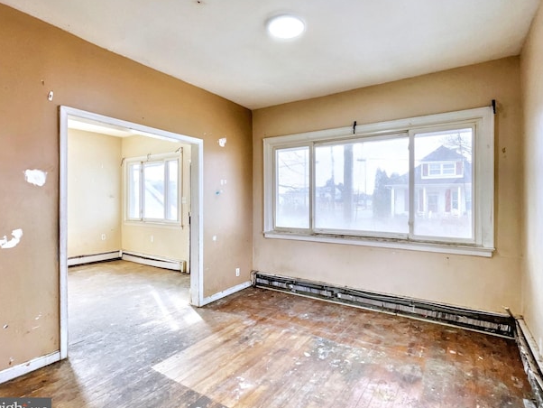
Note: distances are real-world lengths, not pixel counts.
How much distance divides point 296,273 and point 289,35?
2.98 m

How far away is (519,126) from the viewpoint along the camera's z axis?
273 cm

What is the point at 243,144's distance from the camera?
4333 mm

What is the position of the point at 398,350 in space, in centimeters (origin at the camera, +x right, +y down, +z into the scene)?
(111, 129, 253)

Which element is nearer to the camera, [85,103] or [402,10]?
[402,10]

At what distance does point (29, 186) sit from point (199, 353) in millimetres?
1906

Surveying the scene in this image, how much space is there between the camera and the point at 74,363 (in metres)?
2.31

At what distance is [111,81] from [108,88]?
0.24 feet

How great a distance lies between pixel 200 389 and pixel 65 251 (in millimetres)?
1557

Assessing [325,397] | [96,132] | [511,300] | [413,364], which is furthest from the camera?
[96,132]

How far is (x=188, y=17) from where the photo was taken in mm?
2180

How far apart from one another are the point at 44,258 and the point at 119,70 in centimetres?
181

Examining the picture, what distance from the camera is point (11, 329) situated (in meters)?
2.10

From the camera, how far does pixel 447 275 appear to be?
10.2 feet

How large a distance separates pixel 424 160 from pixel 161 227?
15.5ft

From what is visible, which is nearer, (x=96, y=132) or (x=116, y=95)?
(x=116, y=95)

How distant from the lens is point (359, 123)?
3.61 m

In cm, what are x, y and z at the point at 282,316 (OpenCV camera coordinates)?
(13, 129, 331)

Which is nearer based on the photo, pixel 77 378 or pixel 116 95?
pixel 77 378

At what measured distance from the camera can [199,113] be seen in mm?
3612

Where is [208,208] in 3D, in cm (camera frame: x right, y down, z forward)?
(-82, 7, 377)

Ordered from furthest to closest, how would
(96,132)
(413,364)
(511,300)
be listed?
(96,132) > (511,300) > (413,364)

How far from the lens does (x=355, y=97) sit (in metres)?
3.63
